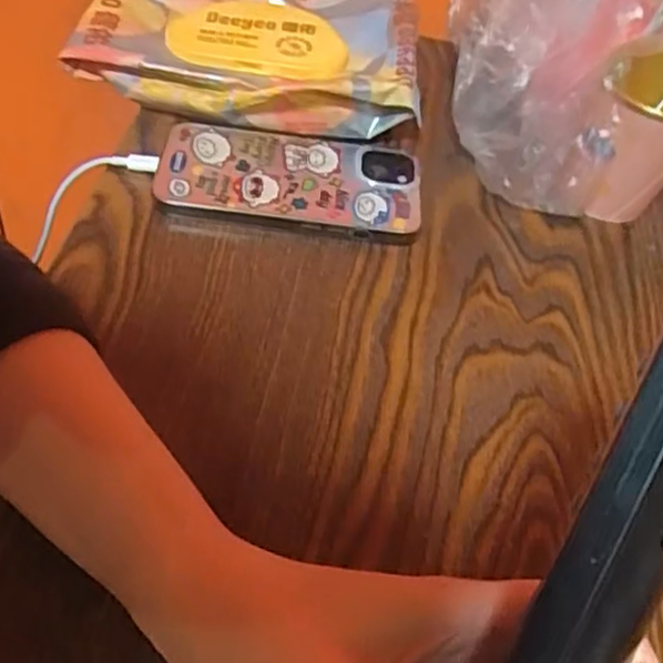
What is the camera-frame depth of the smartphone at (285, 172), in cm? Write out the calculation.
Opposite edges: (157, 164), (420, 196)
Actual size across the view ~ 15.3 cm
Size in the image = sqrt((420 - 157)**2 + (196 - 164)**2) = 265 px
Focal length ~ 720 px
Depth = focal length * actual size / size in the image = 720 * 15.3 / 265 = 41.6 cm
